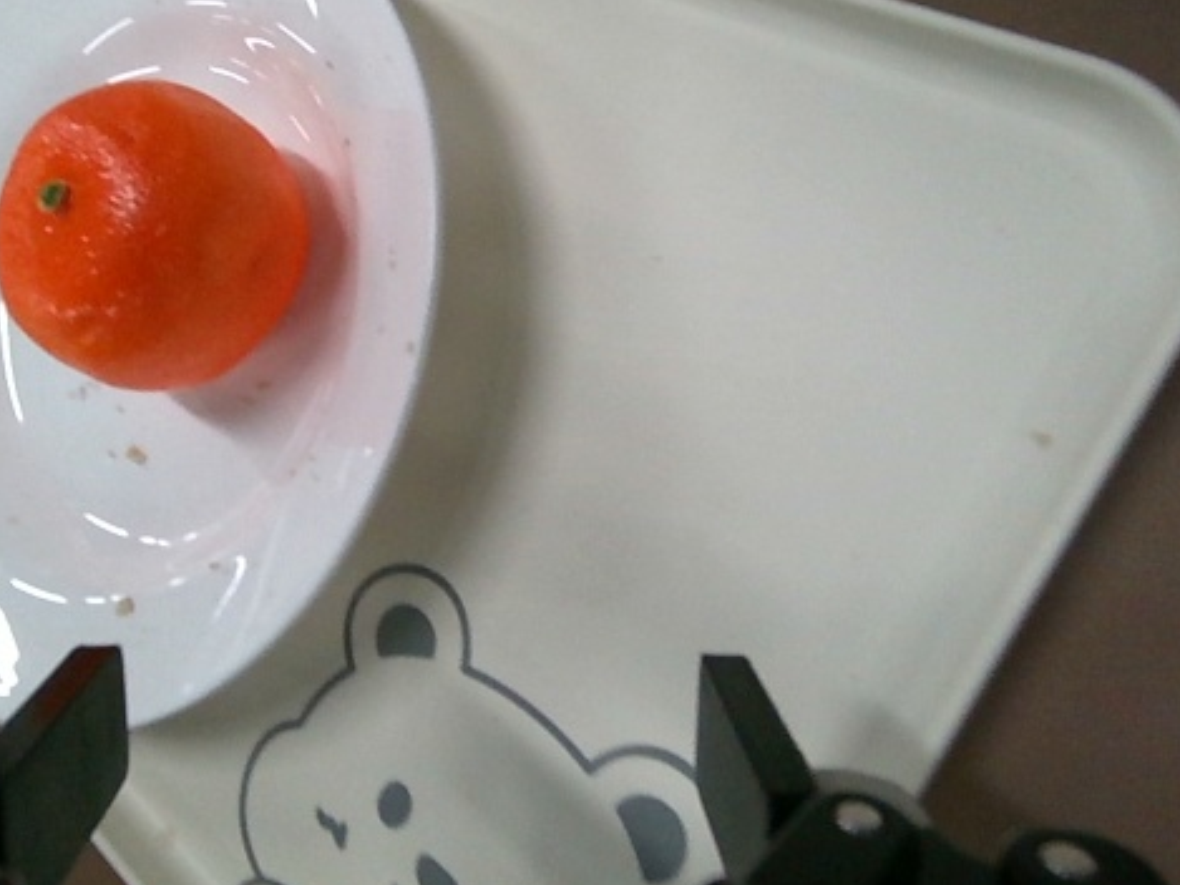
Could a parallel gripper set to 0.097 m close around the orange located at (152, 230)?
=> Yes.
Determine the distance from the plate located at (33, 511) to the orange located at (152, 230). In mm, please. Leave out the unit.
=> 119
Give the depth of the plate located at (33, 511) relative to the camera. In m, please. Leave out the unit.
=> 0.284
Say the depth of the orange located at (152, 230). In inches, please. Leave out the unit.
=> 8.5
